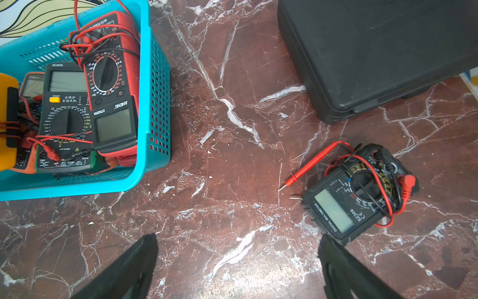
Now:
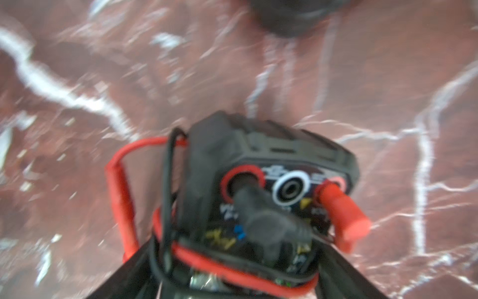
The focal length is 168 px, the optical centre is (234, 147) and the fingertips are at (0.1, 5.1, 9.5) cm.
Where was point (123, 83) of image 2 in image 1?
[262, 124]
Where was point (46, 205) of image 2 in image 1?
[213, 161]
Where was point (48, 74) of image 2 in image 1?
[236, 116]
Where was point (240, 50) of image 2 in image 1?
[309, 124]
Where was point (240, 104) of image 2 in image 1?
[305, 141]
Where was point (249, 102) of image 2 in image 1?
[309, 142]
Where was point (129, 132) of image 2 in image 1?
[258, 142]
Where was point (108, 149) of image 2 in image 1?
[248, 145]
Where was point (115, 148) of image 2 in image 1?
[251, 146]
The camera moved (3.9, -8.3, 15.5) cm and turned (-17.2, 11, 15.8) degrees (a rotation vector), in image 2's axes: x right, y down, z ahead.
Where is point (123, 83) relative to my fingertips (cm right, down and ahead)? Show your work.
In image 1: (262, 124)
Lens distortion: small
Without the rotation = (262, 124) rotated by (17.2, -11, -15.8) degrees = (215, 67)
Disparity in x = 215 − 123 = 92 px
Pixels from centre = 215 − 234 = -19 px
Depth = (focal length × move right − pixels from centre × move ahead) / disparity = (168 × 3.9 − (-19) × 15.5) / 92 = (655.2 − (-294.5)) / 92 = 949.7 / 92 = 10.3 cm
Right of the camera ≈ -6.9 cm
Down from the camera ≈ -3.6 cm
Offset = (right, down, depth) − fingertips = (-6.9, -3.6, 10.3) − (0.1, 5.1, 9.5) = (-7.0, -8.7, 0.8) cm
Is that point where the fingertips would close? no
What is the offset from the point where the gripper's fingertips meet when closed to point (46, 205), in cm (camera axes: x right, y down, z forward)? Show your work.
In image 1: (213, 161)
Lens distortion: small
Without the rotation = (213, 161) rotated by (17.2, -11, -15.8) degrees = (176, 120)
Disparity in x = 176 − 46 = 130 px
Pixels from centre = 176 − 234 = -58 px
Depth = (focal length × move right − pixels from centre × move ahead) / disparity = (168 × 3.9 − (-58) × 15.5) / 130 = (655.2 − (-899)) / 130 = 1554.2 / 130 = 12.0 cm
Right of the camera ≈ -13.5 cm
Down from the camera ≈ 3.9 cm
Offset = (right, down, depth) − fingertips = (-13.5, 3.9, 12.0) − (0.1, 5.1, 9.5) = (-13.6, -1.2, 2.5) cm
Is that point where the fingertips would close? no
